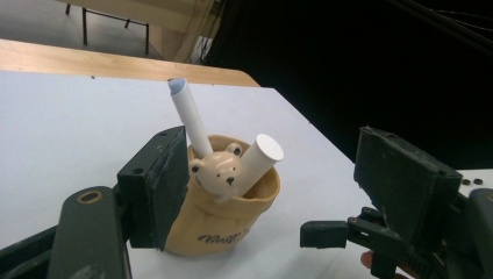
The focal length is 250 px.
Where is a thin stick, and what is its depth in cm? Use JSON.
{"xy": [190, 116], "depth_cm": 16.6}
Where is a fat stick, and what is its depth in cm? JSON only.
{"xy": [262, 154], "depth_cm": 18.9}
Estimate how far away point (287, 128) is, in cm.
48.2
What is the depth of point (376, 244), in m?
0.201
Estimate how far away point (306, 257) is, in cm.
26.3
